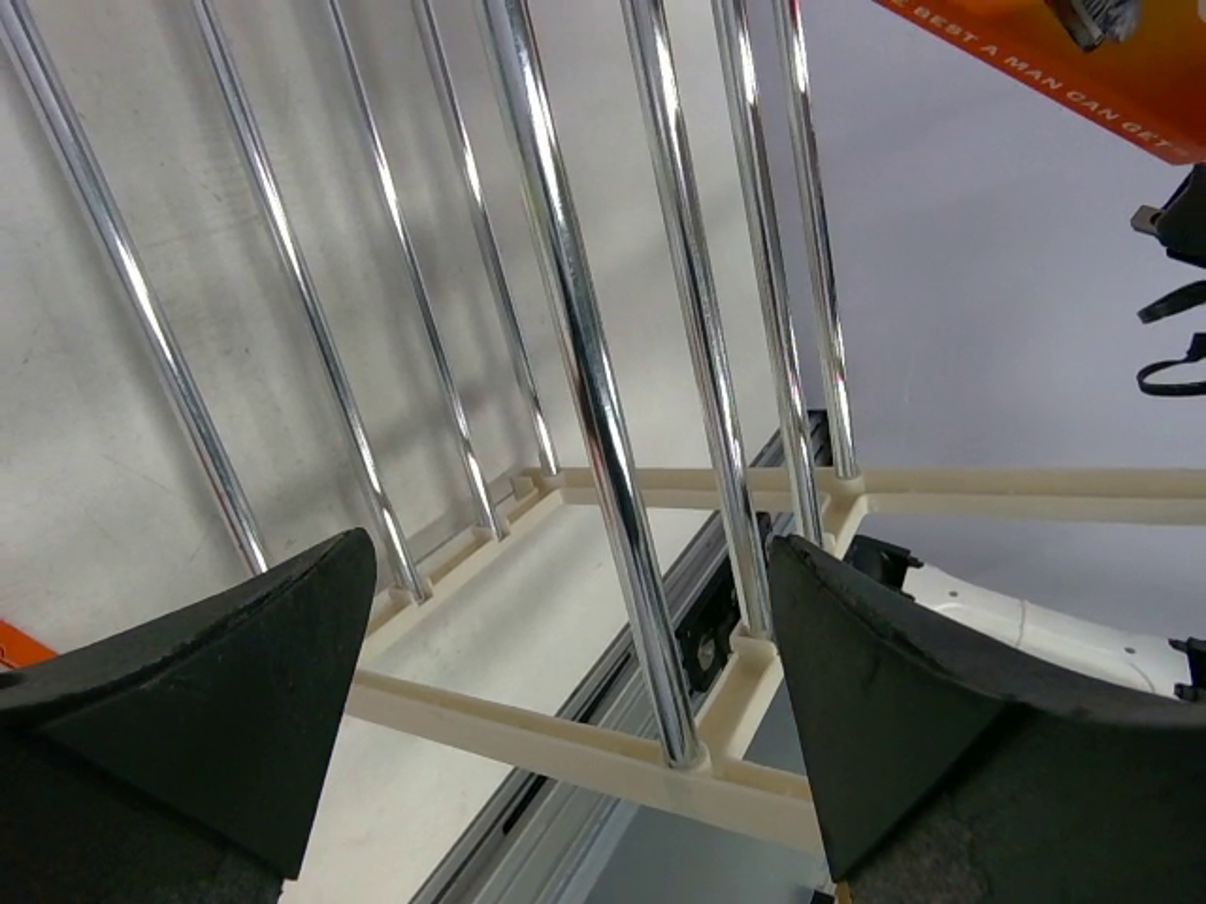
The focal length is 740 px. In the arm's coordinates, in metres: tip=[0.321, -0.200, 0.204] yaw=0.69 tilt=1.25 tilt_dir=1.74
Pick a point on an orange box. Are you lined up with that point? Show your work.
Orange box: pixel (1120, 61)
Spot straight below the gripper: (129, 530)
Gap right in the image ≈ 0.158 m
Gap up in the image ≈ 0.154 m
Image right, in the arm's axes = (cos(yaw), sin(yaw)) = (cos(0.69), sin(0.69)) = (0.771, 0.637)
Image up, in the arm's axes = (-sin(yaw), cos(yaw)) = (-0.637, 0.771)
Move = gap right × image right + gap up × image up = 0.158 × (0.771, 0.637) + 0.154 × (-0.637, 0.771) = (0.024, 0.219) m
New position = tip + move = (0.321, -0.200) + (0.024, 0.219) = (0.345, 0.019) m
Length of the move = √(0.024² + 0.219²) = 0.220 m
Lined up (within 0.02 m)? 0.220 ≥ 0.02, so no
